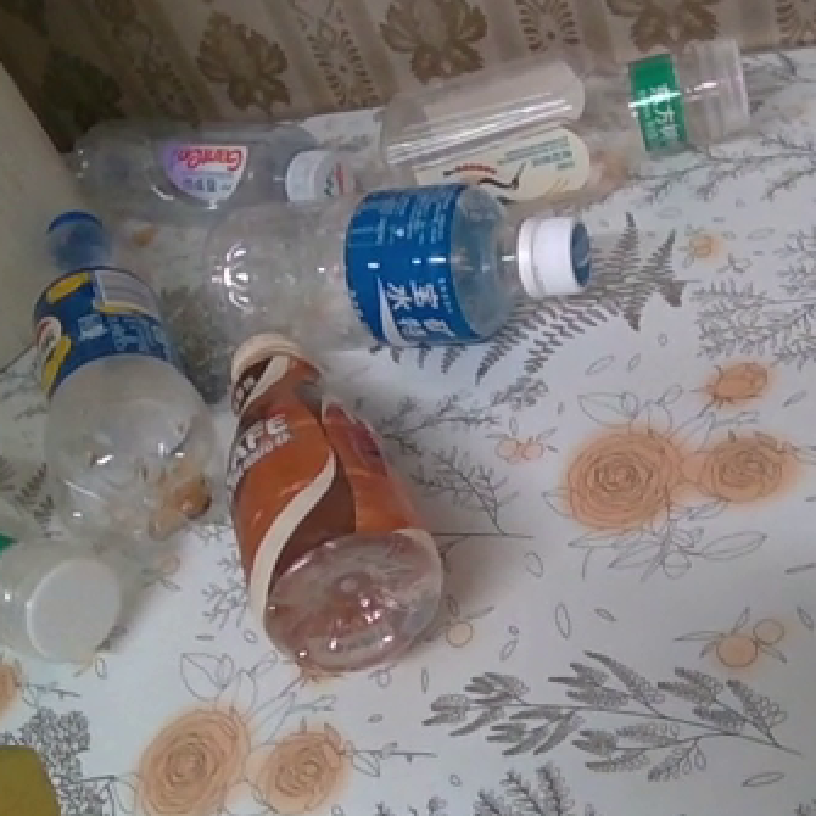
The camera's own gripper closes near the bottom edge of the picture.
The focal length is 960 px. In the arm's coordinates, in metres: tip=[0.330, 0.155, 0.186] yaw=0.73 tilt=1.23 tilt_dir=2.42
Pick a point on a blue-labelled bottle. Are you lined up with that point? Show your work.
Blue-labelled bottle: at (408, 266)
Going straight down, the gripper lands: below the image
Offset right in the image: about -0.077 m
Offset up in the image: about 0.256 m
Image right, in the arm's axes = (cos(yaw), sin(yaw)) = (cos(0.73), sin(0.73)) = (0.745, 0.667)
Image up, in the arm's axes = (-sin(yaw), cos(yaw)) = (-0.667, 0.745)
Move = offset right * image right + offset up * image up = -0.077 * (0.745, 0.667) + 0.256 * (-0.667, 0.745) = (-0.228, 0.139) m
New position = tip + move = (0.330, 0.155) + (-0.228, 0.139) = (0.102, 0.294) m
Distance to move = sqrt((-0.228)^2 + 0.139^2) = 0.267 m
Lined up (within 0.02 m)? 0.267 >= 0.02, so no
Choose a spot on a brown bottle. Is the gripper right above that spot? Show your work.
Brown bottle: at (344, 568)
Going straight down, the gripper lands: below the image
Offset right in the image: about -0.089 m
Offset up in the image: about 0.123 m
Image right, in the arm's axes = (cos(yaw), sin(yaw)) = (cos(0.73), sin(0.73)) = (0.745, 0.667)
Image up, in the arm's axes = (-sin(yaw), cos(yaw)) = (-0.667, 0.745)
Move = offset right * image right + offset up * image up = -0.089 * (0.745, 0.667) + 0.123 * (-0.667, 0.745) = (-0.148, 0.032) m
New position = tip + move = (0.330, 0.155) + (-0.148, 0.032) = (0.182, 0.187) m
Distance to move = sqrt((-0.148)^2 + 0.032^2) = 0.151 m
Lined up (within 0.02 m)? 0.151 >= 0.02, so no
